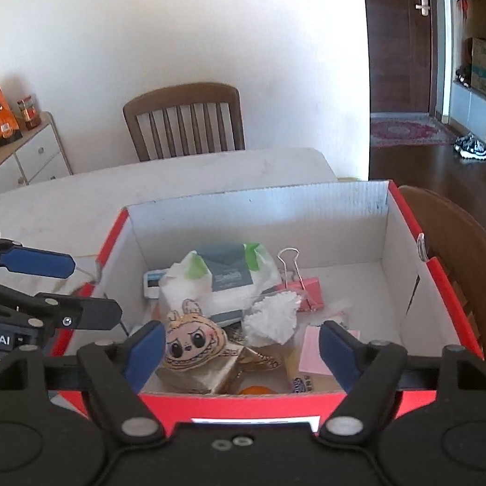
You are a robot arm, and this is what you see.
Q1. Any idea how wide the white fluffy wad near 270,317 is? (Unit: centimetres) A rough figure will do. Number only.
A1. 5

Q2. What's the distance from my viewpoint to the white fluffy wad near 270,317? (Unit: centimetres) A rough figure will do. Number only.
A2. 28

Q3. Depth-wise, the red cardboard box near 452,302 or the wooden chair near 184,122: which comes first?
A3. red cardboard box

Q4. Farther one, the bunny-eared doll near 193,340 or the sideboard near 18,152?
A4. sideboard

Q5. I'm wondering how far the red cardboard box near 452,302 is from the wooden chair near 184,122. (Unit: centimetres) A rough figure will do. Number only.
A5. 123

